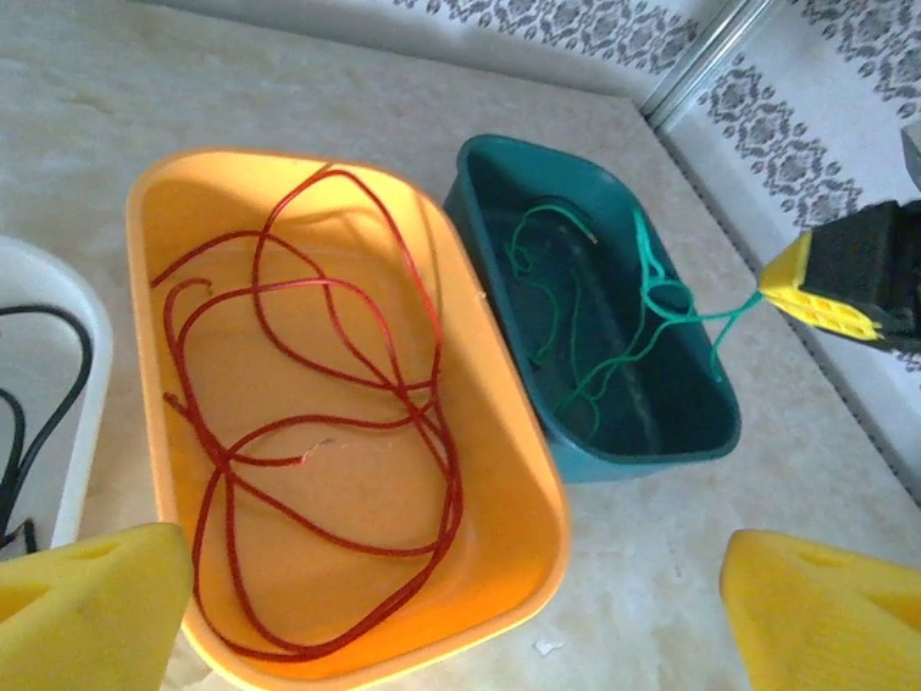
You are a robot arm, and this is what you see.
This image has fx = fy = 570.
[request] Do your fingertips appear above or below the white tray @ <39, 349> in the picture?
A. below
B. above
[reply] A
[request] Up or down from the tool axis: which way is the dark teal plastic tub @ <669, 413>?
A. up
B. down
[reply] B
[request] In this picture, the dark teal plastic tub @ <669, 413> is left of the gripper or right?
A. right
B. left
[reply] A
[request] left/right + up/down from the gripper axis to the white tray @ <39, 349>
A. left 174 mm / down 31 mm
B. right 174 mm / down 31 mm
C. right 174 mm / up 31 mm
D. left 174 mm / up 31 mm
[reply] A
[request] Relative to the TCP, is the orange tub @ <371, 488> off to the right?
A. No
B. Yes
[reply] A
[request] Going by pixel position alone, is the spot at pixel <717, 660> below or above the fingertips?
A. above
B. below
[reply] B
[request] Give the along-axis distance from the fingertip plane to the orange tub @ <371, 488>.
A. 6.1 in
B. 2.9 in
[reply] A
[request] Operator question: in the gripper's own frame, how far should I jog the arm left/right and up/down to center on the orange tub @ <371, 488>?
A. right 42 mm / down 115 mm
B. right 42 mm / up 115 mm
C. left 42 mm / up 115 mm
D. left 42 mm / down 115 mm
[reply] D
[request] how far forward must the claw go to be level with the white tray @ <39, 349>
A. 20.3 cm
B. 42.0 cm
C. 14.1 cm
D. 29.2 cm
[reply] C
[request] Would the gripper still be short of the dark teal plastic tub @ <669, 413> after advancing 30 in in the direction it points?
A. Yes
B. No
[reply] B
